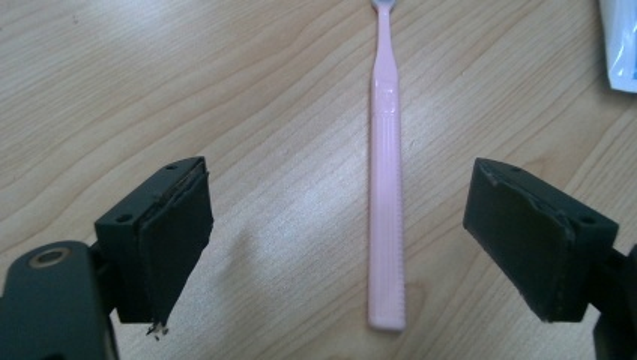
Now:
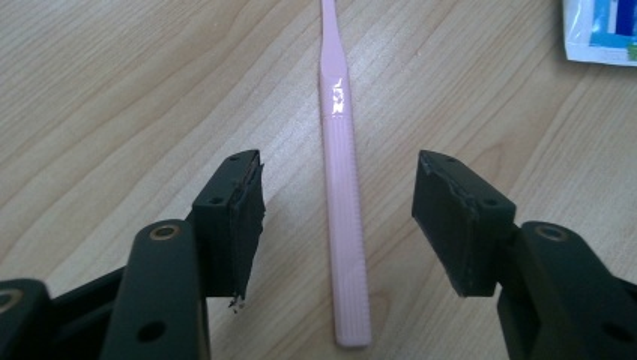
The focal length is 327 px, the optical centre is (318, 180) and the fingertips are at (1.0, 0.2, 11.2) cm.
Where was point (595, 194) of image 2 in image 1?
out of view
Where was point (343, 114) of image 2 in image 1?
[392, 114]
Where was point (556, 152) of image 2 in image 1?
[602, 173]
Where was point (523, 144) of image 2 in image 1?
[566, 162]
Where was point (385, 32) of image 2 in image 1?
[433, 54]
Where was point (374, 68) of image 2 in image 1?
[421, 82]
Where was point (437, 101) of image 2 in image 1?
[481, 115]
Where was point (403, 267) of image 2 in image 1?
[441, 262]
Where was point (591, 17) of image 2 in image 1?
[633, 55]
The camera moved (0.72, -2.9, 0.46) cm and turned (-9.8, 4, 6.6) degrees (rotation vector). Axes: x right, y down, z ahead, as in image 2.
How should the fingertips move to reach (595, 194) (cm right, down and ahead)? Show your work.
Same point in image 1: out of view, so can't triangulate
Depth ≈ 13.6 cm
Right of the camera ≈ 11.7 cm
Down from the camera ≈ 0.6 cm
Offset = (right, down, depth) − fingertips = (11.7, 0.6, 13.6) − (1.0, 0.2, 11.2) = (10.7, 0.4, 2.4) cm
Would closing now pinch that exact spot? no
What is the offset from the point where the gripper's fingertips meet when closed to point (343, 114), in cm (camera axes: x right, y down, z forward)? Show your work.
Same point in image 1: (392, 114)
Lens distortion: small
Without the rotation = (392, 114) rotated by (9.8, -4, -6.6) degrees = (360, 47)
Disparity in y = 47 − 114 = -67 px
Pixels from centre = 47 − 180 = -133 px
Depth = (focal length × move down − pixels from centre × move ahead) ÷ disparity = (327 × (-2.9) − (-133) × 0.46) ÷ (-67) = (-948.3 − (-61.18)) ÷ (-67) = -887.12 ÷ (-67) = 13.2 cm
Right of the camera = (x − centre x) × depth ÷ focal length = (343 − 318) × 13.2 ÷ 327 = 1.0 cm
Down from the camera = (y − centre y) × depth ÷ focal length = (114 − 180) × 13.2 ÷ 327 = -2.7 cm
Offset = (right, down, depth) − fingertips = (1.0, -2.7, 13.2) − (1.0, 0.2, 11.2) = (0.0, -2.9, 2.0) cm
Would closing now pinch that exact spot? no
